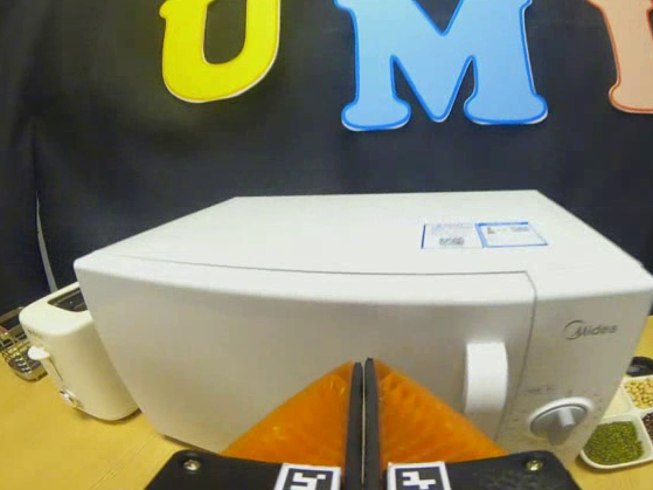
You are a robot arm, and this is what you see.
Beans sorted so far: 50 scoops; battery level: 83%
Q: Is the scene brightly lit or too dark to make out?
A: Brightly lit.
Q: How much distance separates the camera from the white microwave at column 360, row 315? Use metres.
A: 0.181
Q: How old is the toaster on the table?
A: I can't tell the toaster's age from this photo.
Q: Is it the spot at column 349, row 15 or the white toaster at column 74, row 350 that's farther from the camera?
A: spot at column 349, row 15
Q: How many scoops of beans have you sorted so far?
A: I have sorted 50 scoops of beans so far.
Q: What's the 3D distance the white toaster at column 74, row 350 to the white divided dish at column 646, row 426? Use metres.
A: 0.585
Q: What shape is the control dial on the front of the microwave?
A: The control dial is round.
